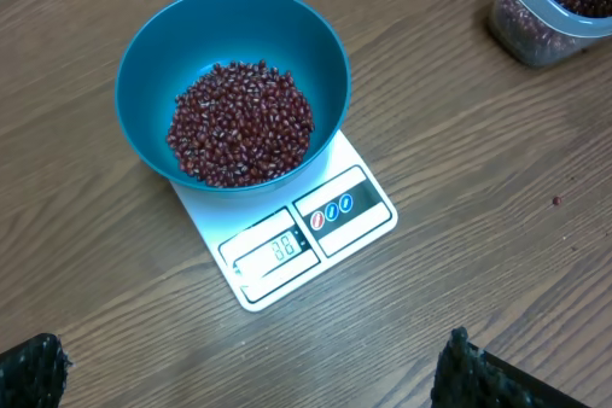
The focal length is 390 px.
Q: In the picture from the camera on the wrist, what's the up/down difference between the blue bowl located at (145, 89) and the gripper's direction line, in metres? A rough figure will do. Use a full sentence.
A: In the tool frame, the up-or-down offset from the tool line to the blue bowl located at (145, 89) is 0.03 m up.
Q: the depth at the white scale located at (353, 217), in metres? A rough figure will do. Use a full sentence.
A: From where the picture was taken, the white scale located at (353, 217) is about 0.33 m away.
Q: Suppose you drive the end effector forward by 0.1 m. Would you still come up short of the blue bowl located at (145, 89)? Return a boolean.
A: True
Q: How far should you strafe to line up with the blue bowl located at (145, 89), in metres? A rough figure will do. Use a full sentence.
A: The sideways correction needed to align the end effector with the blue bowl located at (145, 89) is 0.09 m to the left.
Q: The white scale located at (353, 217) sideways from the fingers: how far, in metres? A rough figure will do. Use a full sentence.
A: Taken left-right from the claw, the white scale located at (353, 217) is located 0.08 m to the right.
